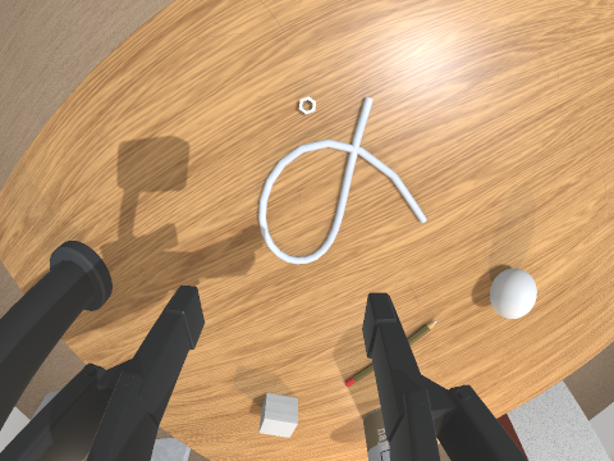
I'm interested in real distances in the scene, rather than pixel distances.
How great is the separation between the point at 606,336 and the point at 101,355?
0.925 m

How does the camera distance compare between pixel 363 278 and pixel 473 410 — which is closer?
pixel 473 410

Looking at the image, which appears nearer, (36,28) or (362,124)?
(362,124)

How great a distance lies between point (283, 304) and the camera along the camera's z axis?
0.315 m

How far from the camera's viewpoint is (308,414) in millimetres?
405

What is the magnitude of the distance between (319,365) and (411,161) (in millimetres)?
262

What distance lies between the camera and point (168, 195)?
0.866 feet

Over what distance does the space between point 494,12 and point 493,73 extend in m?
0.062

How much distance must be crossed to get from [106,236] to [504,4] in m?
0.465

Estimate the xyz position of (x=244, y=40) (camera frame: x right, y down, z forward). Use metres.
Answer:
(-0.050, -0.153, 0.210)

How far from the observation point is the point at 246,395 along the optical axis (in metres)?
0.385

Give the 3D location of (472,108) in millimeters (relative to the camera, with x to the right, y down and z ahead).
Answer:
(149, -109, 231)

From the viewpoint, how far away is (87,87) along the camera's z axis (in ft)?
0.710

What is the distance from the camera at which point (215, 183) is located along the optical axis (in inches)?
10.25

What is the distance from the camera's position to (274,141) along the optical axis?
0.246m

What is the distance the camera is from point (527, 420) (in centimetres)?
154.6

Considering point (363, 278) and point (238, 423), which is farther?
point (238, 423)
